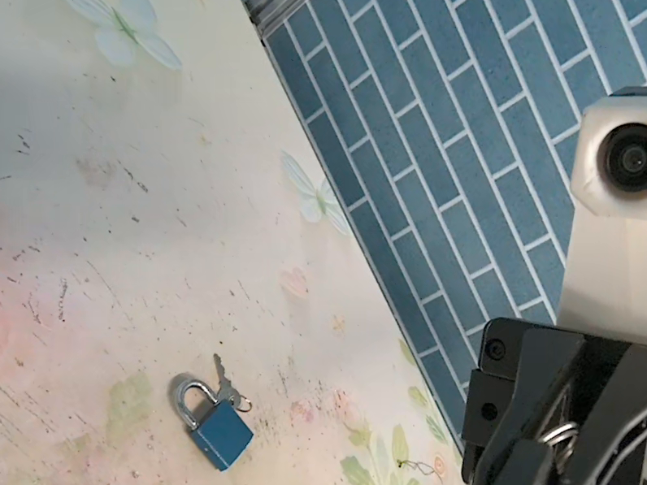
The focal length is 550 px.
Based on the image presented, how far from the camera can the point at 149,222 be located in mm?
472

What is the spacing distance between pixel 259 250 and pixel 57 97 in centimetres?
18.6

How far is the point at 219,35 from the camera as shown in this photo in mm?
671

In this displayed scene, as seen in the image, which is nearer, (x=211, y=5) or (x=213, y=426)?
(x=213, y=426)

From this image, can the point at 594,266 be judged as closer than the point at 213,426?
Yes

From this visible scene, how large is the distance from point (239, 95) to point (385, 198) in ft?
0.73

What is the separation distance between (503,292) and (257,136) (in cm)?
34.4

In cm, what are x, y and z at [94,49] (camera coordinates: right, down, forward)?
(-17.2, -13.8, 51.7)

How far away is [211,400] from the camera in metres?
0.43

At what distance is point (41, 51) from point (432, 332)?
504 mm

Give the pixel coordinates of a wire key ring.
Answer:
(564,434)

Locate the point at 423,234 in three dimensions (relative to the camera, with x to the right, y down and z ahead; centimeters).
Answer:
(13.7, -0.7, 73.6)

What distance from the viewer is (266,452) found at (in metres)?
0.45

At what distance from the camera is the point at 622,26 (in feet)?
1.89

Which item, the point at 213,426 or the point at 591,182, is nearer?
the point at 591,182

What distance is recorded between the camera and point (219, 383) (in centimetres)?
44.6

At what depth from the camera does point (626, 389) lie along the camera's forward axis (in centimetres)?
13.6

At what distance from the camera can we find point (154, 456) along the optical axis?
14.92 inches
